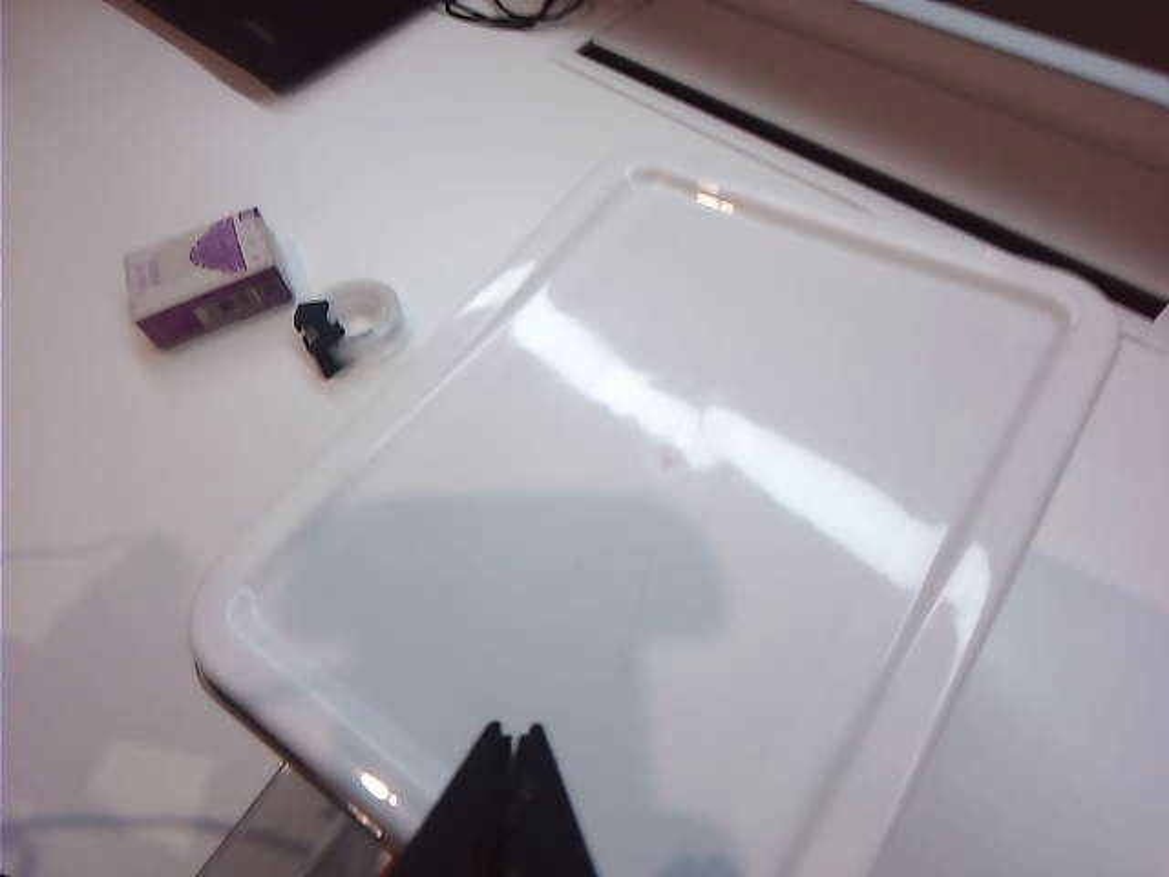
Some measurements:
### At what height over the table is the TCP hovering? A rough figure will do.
about 20 centimeters

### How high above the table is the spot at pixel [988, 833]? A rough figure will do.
about 0 centimeters

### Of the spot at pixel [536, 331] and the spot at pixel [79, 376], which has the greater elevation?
the spot at pixel [536, 331]

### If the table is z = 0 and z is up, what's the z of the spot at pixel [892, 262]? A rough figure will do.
about 16 centimeters

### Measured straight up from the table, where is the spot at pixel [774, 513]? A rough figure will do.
about 15 centimeters

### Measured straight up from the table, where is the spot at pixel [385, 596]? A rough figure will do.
about 16 centimeters

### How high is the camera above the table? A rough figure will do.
about 30 centimeters

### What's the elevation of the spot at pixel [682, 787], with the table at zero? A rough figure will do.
about 16 centimeters

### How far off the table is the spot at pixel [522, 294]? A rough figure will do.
about 16 centimeters

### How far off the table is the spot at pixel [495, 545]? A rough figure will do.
about 16 centimeters

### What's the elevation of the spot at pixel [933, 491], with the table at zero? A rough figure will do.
about 16 centimeters

